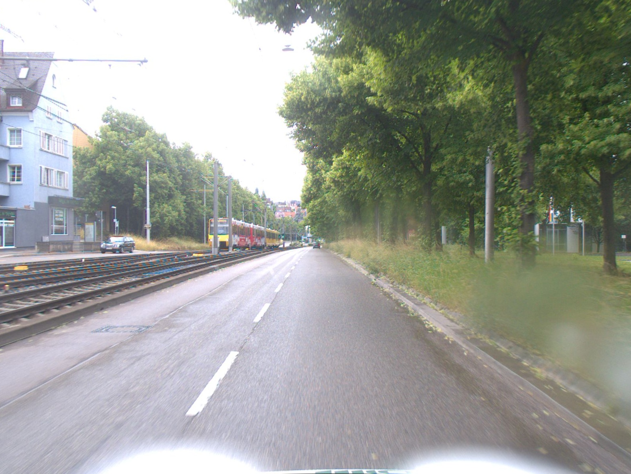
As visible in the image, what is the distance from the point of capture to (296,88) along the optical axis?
20.2m

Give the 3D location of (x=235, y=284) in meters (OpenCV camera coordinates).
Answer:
(-2.40, 1.37, 19.16)

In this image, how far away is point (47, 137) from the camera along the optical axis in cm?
5977

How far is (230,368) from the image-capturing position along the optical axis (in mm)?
7410

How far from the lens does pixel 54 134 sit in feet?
200

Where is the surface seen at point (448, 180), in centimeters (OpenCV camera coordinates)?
(649, -262, 3078)

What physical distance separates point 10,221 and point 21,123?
31.3 ft

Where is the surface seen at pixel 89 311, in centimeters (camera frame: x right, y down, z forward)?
(-410, 128, 1170)

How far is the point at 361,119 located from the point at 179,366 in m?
16.9

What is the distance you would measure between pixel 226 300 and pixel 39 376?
8061mm

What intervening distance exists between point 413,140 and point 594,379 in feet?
54.2

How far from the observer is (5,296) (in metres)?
13.6

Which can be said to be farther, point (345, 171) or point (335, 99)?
point (345, 171)

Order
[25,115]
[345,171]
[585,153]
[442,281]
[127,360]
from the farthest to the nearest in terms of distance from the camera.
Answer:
[25,115], [345,171], [585,153], [442,281], [127,360]

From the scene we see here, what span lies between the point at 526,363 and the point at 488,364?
0.71 metres

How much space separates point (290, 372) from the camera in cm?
723

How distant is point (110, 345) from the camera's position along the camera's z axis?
8.84 meters

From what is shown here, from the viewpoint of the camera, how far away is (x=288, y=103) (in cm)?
1990

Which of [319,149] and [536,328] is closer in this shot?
[536,328]

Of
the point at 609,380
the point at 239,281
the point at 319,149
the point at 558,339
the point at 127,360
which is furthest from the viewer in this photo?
the point at 319,149

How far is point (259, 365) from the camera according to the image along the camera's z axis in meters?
7.68

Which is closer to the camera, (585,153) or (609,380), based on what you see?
(609,380)

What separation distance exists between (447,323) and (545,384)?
170 inches
